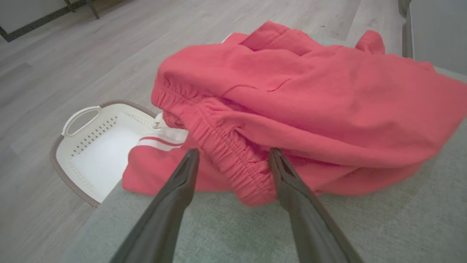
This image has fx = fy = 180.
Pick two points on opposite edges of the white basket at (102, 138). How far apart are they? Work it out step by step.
Actual size: about 26.0 cm
Edges: (67, 184), (131, 102)
Size in pixels = sqrt((131 - 67)^2 + (184 - 102)^2) = 104 px
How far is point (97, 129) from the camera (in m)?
0.536
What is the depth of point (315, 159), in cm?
11.1
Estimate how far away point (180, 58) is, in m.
0.158
